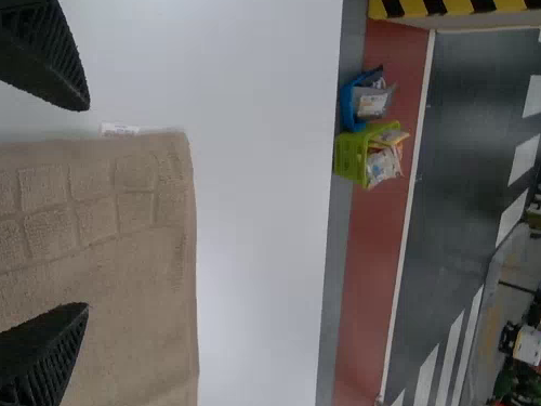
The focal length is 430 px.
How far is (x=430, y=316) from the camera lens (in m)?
4.201

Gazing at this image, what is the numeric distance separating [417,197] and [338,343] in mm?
1245

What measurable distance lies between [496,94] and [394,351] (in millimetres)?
2769

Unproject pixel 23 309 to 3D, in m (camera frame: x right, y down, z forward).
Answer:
(-0.146, 0.063, 0.243)

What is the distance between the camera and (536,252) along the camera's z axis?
323.24 inches

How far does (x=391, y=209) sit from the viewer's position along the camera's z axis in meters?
2.812

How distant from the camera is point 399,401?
4.019m

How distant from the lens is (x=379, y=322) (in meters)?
3.109

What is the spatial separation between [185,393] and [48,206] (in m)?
0.214

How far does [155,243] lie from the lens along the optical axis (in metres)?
0.308

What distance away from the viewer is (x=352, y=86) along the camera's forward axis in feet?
6.415

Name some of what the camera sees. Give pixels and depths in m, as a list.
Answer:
- small white label (120, 128): 0.271 m

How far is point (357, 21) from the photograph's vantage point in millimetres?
1997

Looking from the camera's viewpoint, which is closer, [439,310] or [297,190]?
[297,190]

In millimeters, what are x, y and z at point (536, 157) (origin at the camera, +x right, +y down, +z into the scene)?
(4500, -772, 7352)

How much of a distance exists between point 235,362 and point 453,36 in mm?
3256

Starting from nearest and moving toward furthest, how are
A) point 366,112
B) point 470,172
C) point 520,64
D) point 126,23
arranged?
point 126,23, point 366,112, point 470,172, point 520,64

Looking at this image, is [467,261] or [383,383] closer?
[383,383]
